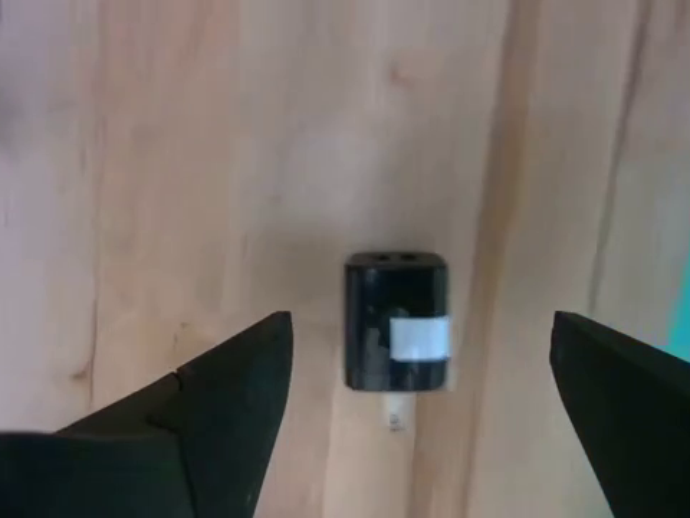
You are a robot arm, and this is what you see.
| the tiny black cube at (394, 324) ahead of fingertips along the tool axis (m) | 0.024 |
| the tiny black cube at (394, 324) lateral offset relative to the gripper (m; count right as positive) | -0.009 |
